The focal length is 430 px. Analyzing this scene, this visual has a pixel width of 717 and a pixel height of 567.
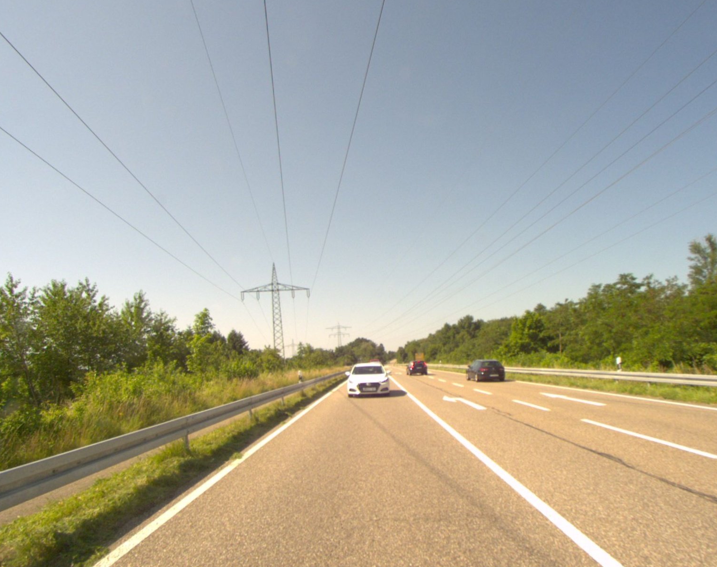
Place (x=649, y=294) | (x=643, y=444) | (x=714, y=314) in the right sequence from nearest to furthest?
(x=643, y=444) < (x=714, y=314) < (x=649, y=294)

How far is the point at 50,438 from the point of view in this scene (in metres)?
9.61

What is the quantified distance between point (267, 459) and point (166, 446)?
6.02 ft

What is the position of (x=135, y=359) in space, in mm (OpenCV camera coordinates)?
(-15285, 5314, 29560)

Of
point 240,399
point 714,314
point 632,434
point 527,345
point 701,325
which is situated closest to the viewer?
point 632,434

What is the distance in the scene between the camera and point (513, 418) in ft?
35.8

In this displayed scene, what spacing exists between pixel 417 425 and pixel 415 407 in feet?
13.6

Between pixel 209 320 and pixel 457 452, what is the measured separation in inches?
837

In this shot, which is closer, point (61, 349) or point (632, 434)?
point (632, 434)

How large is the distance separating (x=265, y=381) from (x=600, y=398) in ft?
59.5

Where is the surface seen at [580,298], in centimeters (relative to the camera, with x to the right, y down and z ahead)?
(1959, 145, 3785)

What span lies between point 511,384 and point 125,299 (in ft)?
84.8

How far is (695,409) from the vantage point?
1119 centimetres

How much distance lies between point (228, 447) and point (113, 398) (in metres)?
5.62

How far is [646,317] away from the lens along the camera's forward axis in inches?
1218

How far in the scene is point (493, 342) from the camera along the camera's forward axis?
6041cm

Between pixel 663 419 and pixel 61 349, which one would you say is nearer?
pixel 663 419

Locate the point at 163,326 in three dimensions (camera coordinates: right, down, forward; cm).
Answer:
(-1388, 318, 3114)

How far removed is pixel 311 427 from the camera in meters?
10.7

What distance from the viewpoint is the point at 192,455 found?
289 inches

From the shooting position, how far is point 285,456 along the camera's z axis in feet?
24.0

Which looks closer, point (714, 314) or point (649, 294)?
point (714, 314)

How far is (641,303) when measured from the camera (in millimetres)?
36223
